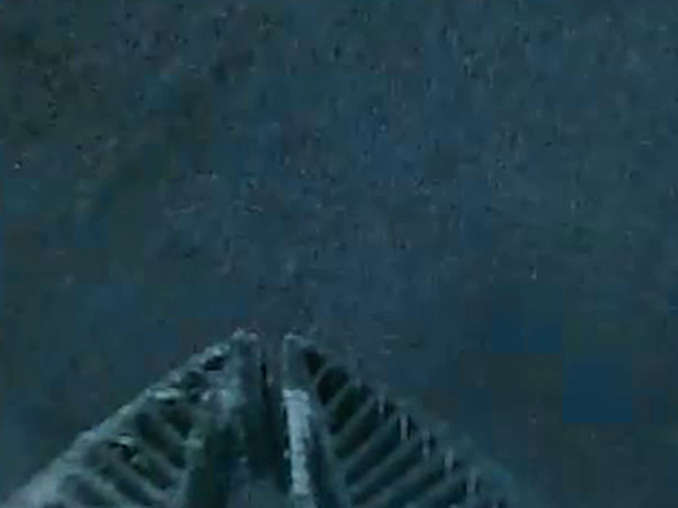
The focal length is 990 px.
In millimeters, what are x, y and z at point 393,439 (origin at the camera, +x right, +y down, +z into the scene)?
(6, 20, 108)

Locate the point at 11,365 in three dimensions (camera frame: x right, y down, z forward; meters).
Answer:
(-0.055, 0.019, 0.168)

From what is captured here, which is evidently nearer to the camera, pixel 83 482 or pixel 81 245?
pixel 83 482

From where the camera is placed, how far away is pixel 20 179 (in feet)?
0.559

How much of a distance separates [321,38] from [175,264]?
49 mm

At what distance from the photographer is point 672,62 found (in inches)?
7.34

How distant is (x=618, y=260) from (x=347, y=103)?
57 mm

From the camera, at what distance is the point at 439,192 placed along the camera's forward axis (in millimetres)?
179

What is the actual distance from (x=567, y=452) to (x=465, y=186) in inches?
2.02

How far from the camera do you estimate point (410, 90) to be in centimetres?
18.0

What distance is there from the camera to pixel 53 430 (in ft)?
0.553

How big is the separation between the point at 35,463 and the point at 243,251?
0.163 feet

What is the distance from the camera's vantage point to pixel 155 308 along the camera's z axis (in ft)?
0.564

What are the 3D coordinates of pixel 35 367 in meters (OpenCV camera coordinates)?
(-0.051, 0.019, 0.169)

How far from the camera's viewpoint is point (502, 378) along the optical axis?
178 millimetres

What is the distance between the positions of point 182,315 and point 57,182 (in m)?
0.031

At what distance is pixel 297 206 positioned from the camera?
6.92 inches

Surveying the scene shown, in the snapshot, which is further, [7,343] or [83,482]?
[7,343]

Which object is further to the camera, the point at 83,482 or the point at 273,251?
the point at 273,251

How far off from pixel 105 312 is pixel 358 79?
0.200ft

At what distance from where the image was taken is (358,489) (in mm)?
101
